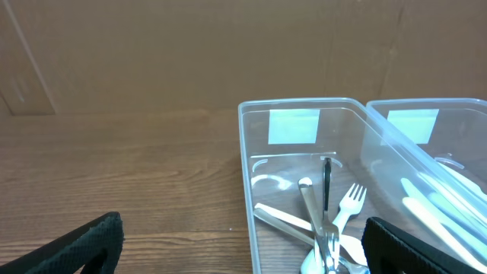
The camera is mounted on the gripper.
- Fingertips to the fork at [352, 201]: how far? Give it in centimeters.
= 28.0
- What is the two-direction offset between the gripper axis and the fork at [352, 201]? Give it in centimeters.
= right by 14.5, then down by 14.9
